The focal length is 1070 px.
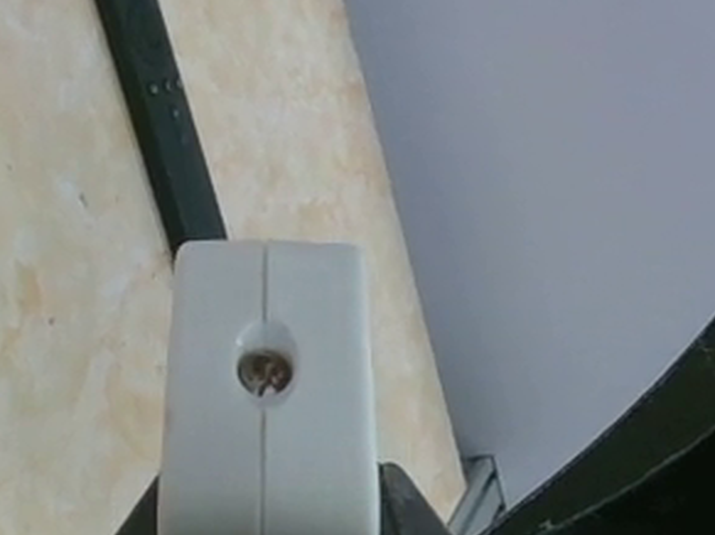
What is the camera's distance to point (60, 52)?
447mm

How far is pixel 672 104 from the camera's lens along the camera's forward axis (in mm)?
773

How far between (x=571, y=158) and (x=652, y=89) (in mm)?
74

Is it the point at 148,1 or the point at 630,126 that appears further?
the point at 630,126

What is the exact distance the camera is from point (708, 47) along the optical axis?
2.482ft

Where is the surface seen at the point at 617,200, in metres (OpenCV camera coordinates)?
(0.190, -0.048, 0.801)

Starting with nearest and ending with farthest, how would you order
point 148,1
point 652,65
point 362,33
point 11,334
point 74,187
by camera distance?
point 11,334
point 74,187
point 148,1
point 652,65
point 362,33

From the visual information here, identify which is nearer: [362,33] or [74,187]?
[74,187]

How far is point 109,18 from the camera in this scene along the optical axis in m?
0.479

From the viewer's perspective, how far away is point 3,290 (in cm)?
38.5

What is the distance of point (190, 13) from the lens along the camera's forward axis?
559mm

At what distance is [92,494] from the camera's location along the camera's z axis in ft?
1.345

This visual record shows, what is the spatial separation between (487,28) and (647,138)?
141mm

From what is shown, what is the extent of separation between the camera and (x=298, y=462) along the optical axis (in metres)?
0.100

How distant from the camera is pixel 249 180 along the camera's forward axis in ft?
1.926

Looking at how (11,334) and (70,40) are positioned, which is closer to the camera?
(11,334)

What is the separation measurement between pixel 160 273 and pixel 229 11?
189 mm

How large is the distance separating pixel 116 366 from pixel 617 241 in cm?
47.4

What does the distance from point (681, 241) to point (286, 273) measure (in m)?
0.727

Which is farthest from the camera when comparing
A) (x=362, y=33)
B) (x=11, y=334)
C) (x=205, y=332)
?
(x=362, y=33)

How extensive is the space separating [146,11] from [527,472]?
534mm

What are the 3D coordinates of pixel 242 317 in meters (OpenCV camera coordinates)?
(-0.012, 0.005, 0.105)

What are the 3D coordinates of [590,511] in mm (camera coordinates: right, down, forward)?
(44, 46, 200)
